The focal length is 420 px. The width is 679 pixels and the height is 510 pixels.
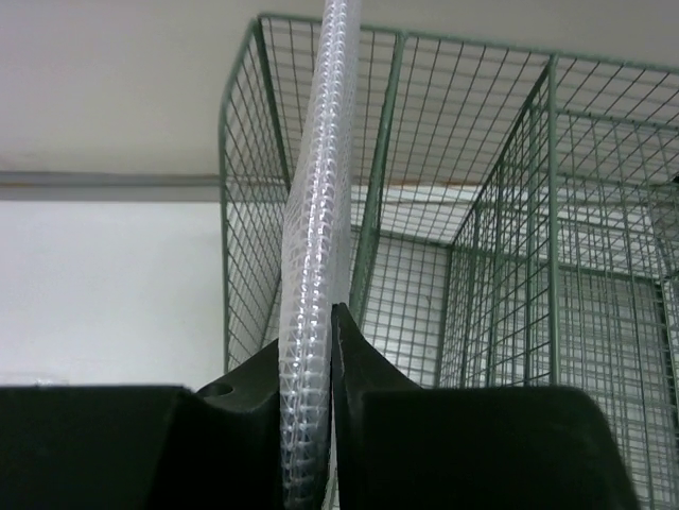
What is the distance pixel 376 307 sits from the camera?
1.409 feet

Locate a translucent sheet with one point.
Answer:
(315, 159)

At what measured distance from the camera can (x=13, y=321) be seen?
422 millimetres

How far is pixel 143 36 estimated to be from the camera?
1.124 feet

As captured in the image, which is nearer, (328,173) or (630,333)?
(328,173)

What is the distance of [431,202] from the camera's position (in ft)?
1.599

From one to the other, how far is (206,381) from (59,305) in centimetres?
43.8

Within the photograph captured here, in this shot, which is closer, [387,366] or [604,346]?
[387,366]

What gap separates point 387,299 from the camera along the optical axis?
0.435 m

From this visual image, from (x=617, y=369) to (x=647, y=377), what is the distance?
28 mm

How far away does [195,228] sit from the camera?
1.533ft

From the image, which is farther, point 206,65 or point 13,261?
point 13,261

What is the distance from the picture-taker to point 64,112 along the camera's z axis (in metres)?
0.418

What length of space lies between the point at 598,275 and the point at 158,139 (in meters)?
0.496

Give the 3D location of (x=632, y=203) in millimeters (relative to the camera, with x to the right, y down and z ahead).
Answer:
(334, -63, 476)

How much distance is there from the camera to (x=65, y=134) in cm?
44.6

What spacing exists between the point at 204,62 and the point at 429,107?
21.2cm

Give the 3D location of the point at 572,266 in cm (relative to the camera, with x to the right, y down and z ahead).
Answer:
(24.7, 0.9, 44.5)
